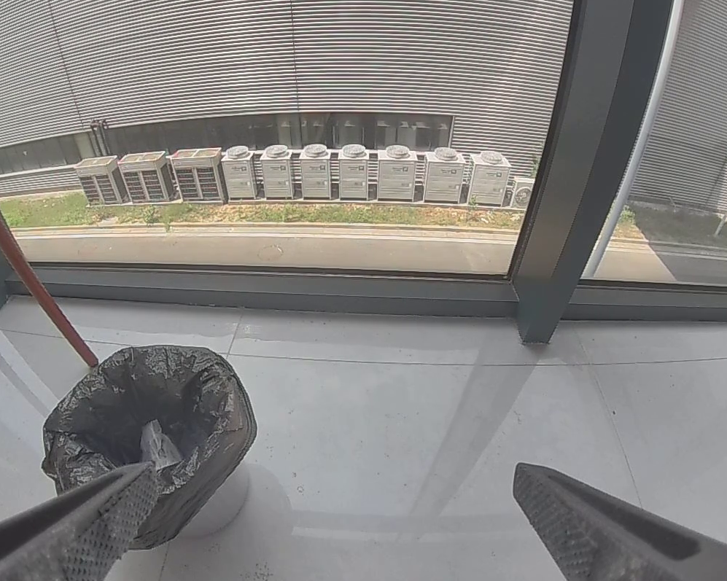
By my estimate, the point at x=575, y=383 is 0.731 metres from the camera.
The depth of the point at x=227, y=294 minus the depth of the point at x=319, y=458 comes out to 0.250 metres.
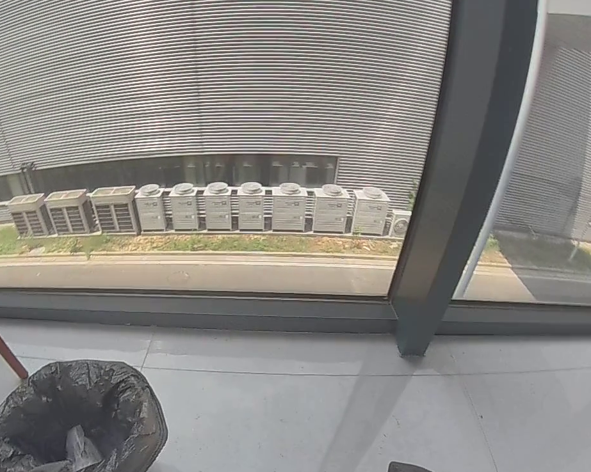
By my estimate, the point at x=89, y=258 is 0.794 metres from the camera.
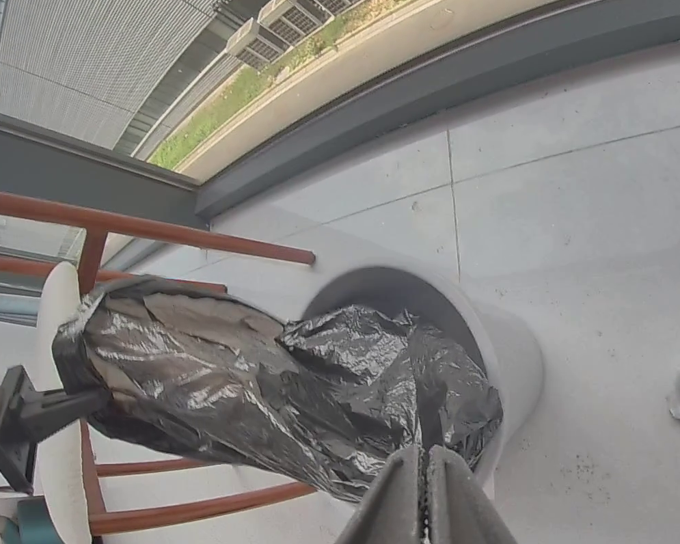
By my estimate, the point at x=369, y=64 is 0.576 metres from the camera.
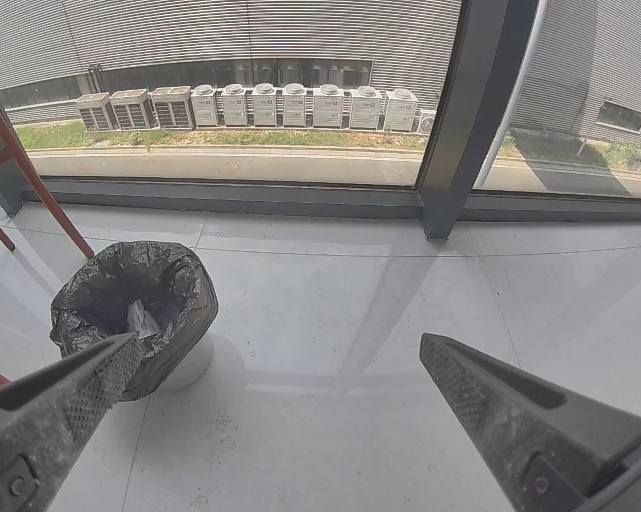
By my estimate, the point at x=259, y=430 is 0.522 metres from the camera.
